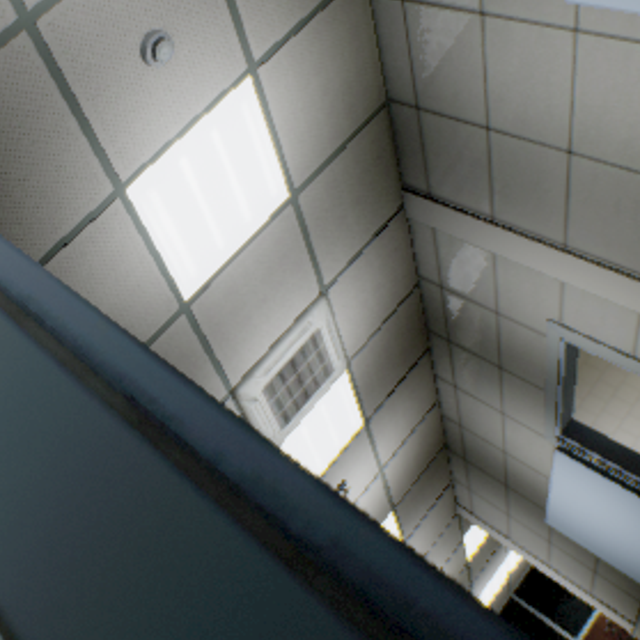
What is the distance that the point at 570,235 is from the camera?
498 cm

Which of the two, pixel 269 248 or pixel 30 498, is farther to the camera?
pixel 269 248

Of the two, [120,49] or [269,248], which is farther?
[269,248]

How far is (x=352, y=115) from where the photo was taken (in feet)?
15.5

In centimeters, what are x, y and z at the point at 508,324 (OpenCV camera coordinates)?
(139, 0, 626)

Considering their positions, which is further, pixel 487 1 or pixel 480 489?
pixel 480 489

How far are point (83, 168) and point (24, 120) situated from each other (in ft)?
1.38

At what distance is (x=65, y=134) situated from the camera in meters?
3.06

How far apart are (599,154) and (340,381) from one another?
109 inches

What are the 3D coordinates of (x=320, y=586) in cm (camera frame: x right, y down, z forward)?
(-1, 22, 67)

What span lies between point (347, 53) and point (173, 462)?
4.06 meters

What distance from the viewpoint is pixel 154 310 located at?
4.09 m

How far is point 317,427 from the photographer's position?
636 centimetres

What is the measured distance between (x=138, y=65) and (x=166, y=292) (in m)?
1.35

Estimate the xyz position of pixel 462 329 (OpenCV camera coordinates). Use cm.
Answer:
(114, 4, 679)

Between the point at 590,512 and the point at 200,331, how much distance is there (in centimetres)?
458

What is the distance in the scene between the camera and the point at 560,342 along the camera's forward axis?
5.99 m

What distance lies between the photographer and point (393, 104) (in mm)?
5006

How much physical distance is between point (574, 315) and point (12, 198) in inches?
159

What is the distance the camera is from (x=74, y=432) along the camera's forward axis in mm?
732

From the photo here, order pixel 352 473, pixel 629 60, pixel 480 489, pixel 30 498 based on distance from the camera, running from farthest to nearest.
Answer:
pixel 480 489, pixel 352 473, pixel 629 60, pixel 30 498

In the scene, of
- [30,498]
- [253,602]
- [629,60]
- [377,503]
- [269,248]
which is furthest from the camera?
[377,503]

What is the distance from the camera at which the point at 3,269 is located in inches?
41.2
